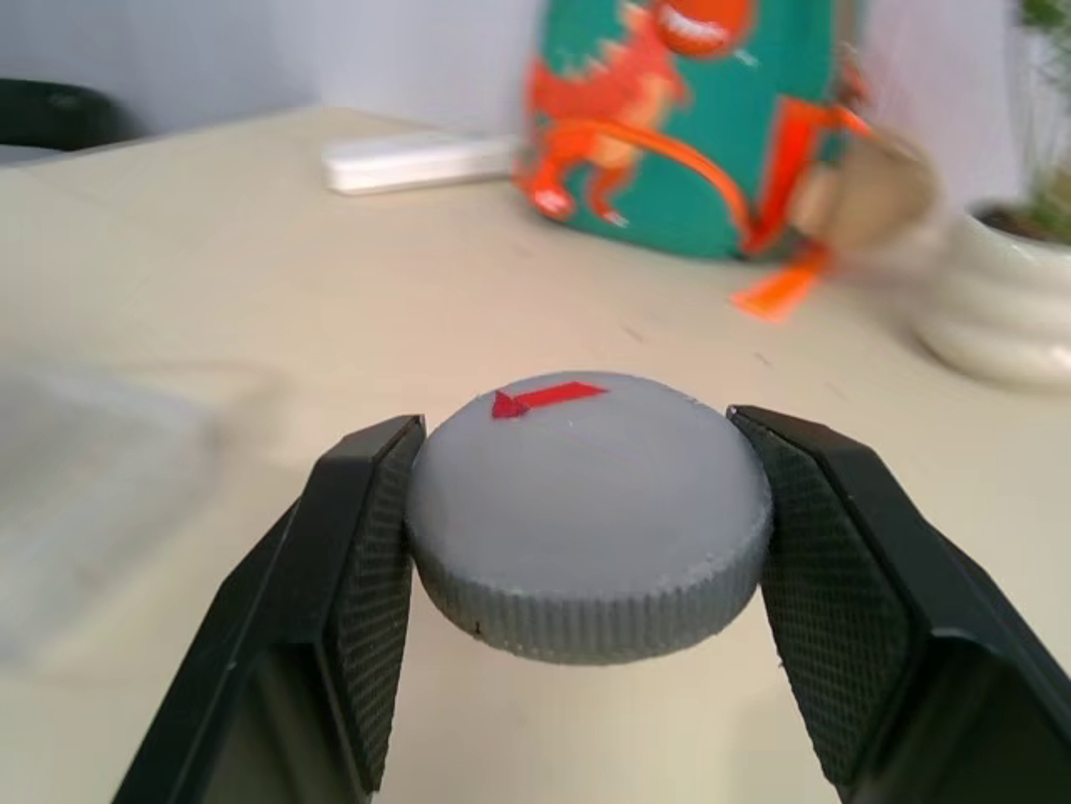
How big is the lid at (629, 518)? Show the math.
Real size: about 4.6 cm
Edge pixels: (405, 518), (770, 518)
Size in pixels = 770 - 405 = 365 px
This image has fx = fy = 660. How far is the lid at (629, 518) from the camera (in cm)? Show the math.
Depth = focal length * real size / size in pixels = 660 * 4.6 / 365 = 8.3 cm
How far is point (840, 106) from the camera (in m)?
0.44
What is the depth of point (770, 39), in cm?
43.9
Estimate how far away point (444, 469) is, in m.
0.09
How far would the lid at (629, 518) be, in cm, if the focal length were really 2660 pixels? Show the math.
Depth = focal length * real size / size in pixels = 2660 * 4.6 / 365 = 33.5 cm
